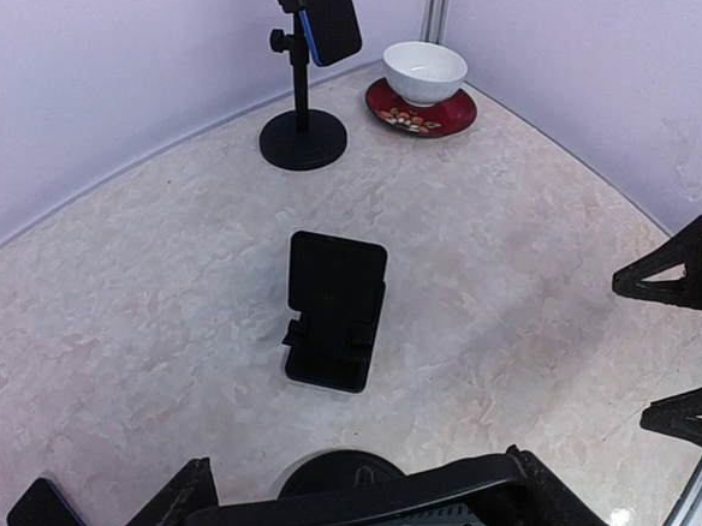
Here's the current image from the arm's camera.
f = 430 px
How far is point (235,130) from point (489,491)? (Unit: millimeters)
around 559 mm
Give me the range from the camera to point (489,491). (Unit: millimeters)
around 72 mm
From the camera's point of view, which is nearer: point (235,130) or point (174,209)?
point (174,209)
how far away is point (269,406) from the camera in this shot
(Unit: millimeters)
around 339 mm
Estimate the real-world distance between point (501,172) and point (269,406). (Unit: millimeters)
around 393 mm
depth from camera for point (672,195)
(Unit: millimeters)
around 503 mm
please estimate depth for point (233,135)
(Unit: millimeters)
around 542 mm
